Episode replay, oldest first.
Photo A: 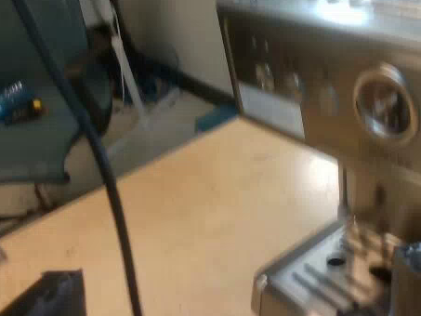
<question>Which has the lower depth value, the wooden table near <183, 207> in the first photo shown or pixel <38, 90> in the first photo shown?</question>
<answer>The wooden table near <183, 207> in the first photo shown</answer>
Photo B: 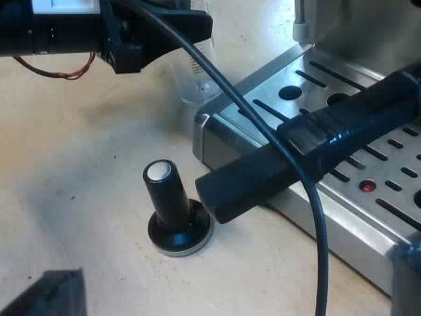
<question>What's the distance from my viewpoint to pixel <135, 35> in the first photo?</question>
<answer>261 cm</answer>
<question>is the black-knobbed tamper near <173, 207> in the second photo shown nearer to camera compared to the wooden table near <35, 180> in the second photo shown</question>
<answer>Yes</answer>
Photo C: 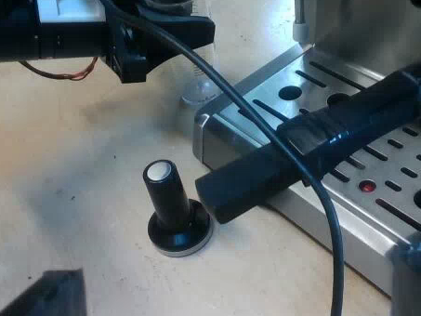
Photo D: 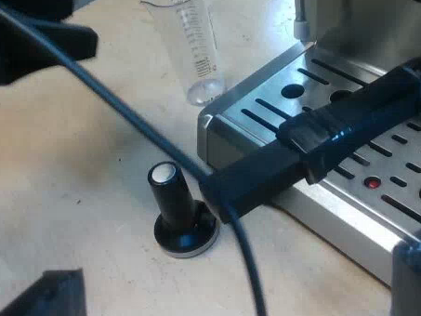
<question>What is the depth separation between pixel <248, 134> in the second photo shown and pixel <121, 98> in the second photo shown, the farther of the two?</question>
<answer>16 cm</answer>
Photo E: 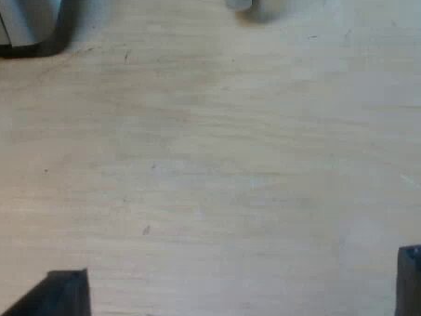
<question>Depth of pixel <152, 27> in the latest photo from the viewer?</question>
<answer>37 cm</answer>
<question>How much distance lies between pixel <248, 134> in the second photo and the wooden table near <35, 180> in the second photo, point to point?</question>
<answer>21 cm</answer>
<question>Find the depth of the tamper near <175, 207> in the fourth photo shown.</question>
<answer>41 cm</answer>
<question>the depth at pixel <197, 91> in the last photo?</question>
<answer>34 cm</answer>
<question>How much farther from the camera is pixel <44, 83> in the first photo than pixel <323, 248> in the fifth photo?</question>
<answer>141 cm</answer>
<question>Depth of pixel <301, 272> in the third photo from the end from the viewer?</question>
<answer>40 cm</answer>
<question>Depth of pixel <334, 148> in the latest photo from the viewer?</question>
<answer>31 cm</answer>
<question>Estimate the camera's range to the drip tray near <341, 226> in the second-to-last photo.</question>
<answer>37 cm</answer>
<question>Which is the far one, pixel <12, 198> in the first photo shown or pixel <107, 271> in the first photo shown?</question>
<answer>Pixel <12, 198> in the first photo shown</answer>
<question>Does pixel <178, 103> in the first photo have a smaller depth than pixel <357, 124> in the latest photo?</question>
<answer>No</answer>
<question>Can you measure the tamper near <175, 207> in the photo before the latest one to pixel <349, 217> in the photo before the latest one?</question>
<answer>12 cm</answer>
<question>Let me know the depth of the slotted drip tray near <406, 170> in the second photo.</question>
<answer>38 cm</answer>
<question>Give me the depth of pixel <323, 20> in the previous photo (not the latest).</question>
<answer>46 cm</answer>
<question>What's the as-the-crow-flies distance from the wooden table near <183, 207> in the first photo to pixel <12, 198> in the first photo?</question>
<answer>148 cm</answer>
